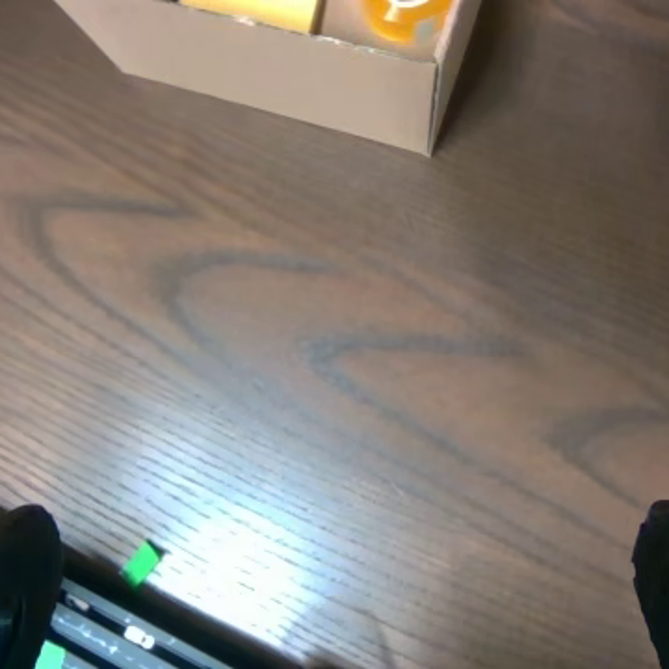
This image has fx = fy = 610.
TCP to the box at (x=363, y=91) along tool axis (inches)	8.9
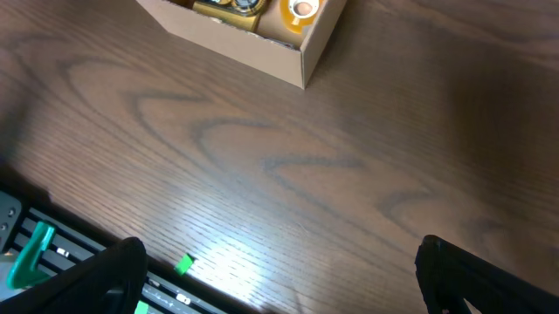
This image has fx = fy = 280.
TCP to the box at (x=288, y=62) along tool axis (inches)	8.3
